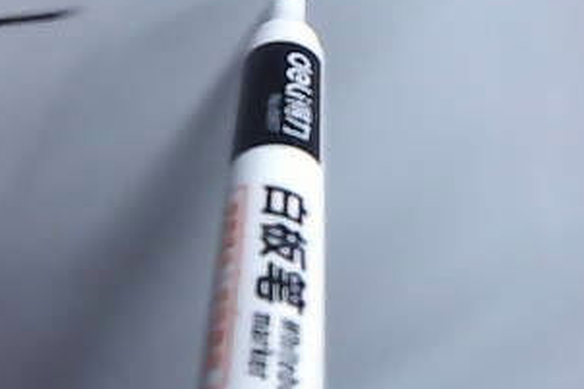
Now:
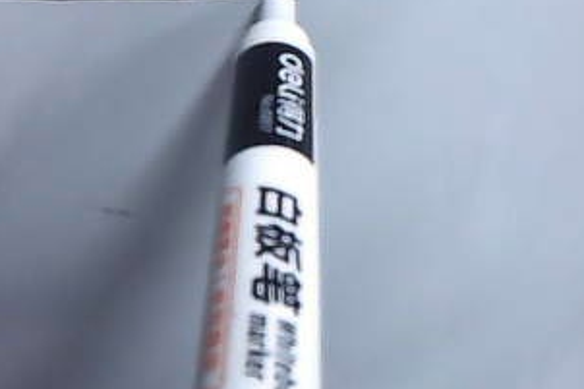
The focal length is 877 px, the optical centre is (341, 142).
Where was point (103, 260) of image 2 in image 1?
hidden
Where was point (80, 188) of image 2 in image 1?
hidden
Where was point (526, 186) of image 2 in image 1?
out of view
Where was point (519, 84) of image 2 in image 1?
out of view
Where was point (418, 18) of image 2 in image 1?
out of view
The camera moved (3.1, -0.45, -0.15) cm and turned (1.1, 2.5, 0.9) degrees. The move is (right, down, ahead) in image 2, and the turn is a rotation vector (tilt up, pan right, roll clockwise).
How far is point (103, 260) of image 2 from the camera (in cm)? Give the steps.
In image 1: hidden, so can't triangulate
Depth by eye ~ 24.4 cm
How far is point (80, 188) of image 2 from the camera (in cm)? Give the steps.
In image 1: hidden, so can't triangulate
Depth by eye ~ 22.9 cm
